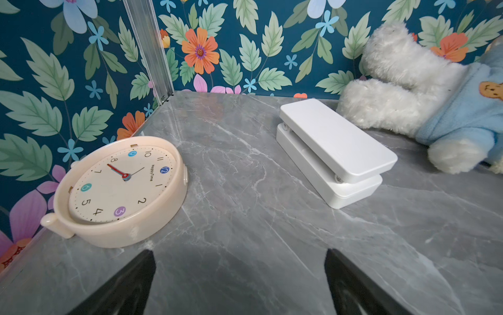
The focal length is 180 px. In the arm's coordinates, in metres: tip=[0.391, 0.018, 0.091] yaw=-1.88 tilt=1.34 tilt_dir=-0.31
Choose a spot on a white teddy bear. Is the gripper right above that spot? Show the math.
White teddy bear: at (435, 100)
Where the gripper would land: (244, 303)
Error right in the image: about 0.266 m
Error up in the image: about 0.192 m
Image right, in the arm's axes = (cos(yaw), sin(yaw)) = (cos(-1.88), sin(-1.88)) = (-0.304, -0.953)
Image up, in the arm's axes = (-sin(yaw), cos(yaw)) = (0.953, -0.304)
Move = error right * image right + error up * image up = 0.266 * (-0.304, -0.953) + 0.192 * (0.953, -0.304) = (0.102, -0.312) m
Goal = tip + move = (0.391, 0.018) + (0.102, -0.312) = (0.493, -0.294) m
Length of the move = sqrt(0.102^2 + (-0.312)^2) = 0.328 m
Lined up (within 0.02 m)? 0.328 >= 0.02, so no
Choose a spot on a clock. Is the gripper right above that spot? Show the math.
Clock: at (121, 192)
Where the gripper would land: (244, 303)
Error right in the image: about -0.133 m
Error up in the image: about 0.085 m
Image right, in the arm's axes = (cos(yaw), sin(yaw)) = (cos(-1.88), sin(-1.88)) = (-0.304, -0.953)
Image up, in the arm's axes = (-sin(yaw), cos(yaw)) = (0.953, -0.304)
Move = error right * image right + error up * image up = -0.133 * (-0.304, -0.953) + 0.085 * (0.953, -0.304) = (0.121, 0.101) m
Goal = tip + move = (0.391, 0.018) + (0.121, 0.101) = (0.512, 0.119) m
Length of the move = sqrt(0.121^2 + 0.101^2) = 0.158 m
Lined up (within 0.02 m)? 0.158 >= 0.02, so no
